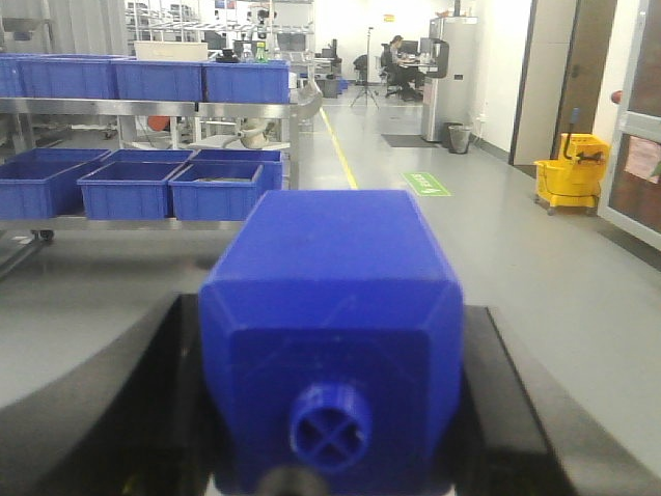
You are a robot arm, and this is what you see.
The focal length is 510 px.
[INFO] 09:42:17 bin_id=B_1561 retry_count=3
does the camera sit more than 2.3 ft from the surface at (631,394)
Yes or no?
yes
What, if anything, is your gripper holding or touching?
Nothing that can be seen
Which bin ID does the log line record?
B_1561
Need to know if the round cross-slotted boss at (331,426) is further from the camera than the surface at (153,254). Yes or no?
no
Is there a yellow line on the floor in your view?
Yes, a yellow line runs along the floor.
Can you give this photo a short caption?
Workshop with blue bins on metal shelving
